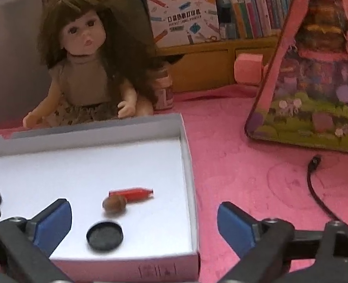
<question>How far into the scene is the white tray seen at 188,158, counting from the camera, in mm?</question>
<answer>It's about 303 millimetres away.</answer>
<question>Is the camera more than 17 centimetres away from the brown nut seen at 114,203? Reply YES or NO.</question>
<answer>YES</answer>
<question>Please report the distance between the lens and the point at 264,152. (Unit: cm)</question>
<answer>Roughly 35.1 centimetres.</answer>
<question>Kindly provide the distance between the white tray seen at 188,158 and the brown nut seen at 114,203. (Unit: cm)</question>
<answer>Straight line: 8.8 centimetres.</answer>
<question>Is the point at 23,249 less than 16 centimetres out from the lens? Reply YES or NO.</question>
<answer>YES</answer>
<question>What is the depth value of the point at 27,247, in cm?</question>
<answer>The point at 27,247 sits about 7.1 centimetres away.</answer>
